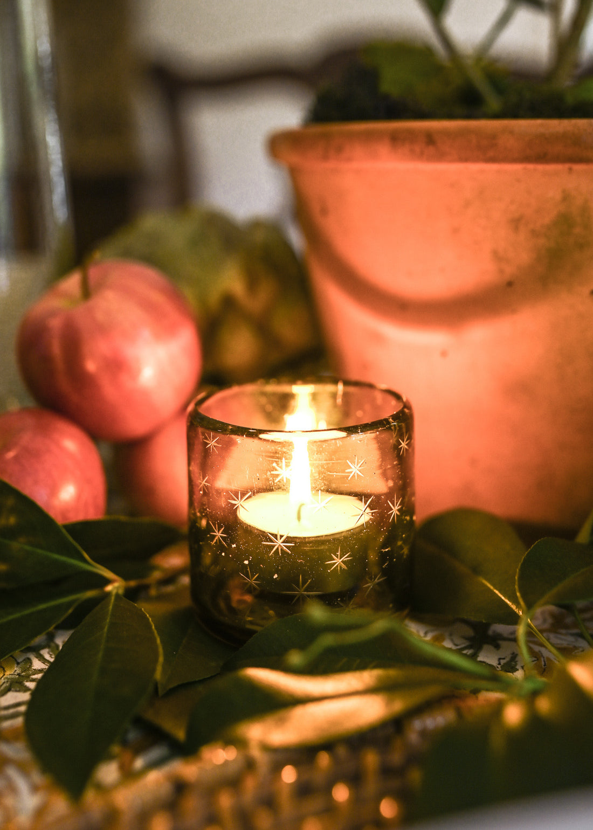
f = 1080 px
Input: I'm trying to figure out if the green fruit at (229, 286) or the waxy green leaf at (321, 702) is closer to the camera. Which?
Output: the waxy green leaf
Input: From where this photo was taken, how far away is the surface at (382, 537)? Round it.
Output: 30 cm
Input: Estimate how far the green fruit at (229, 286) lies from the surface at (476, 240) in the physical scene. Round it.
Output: 16 cm
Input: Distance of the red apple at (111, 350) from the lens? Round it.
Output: 36 cm
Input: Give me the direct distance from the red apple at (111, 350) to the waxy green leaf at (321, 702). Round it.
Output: 15 cm
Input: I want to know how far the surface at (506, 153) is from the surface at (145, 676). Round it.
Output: 18 cm
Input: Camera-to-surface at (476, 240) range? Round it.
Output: 34 cm
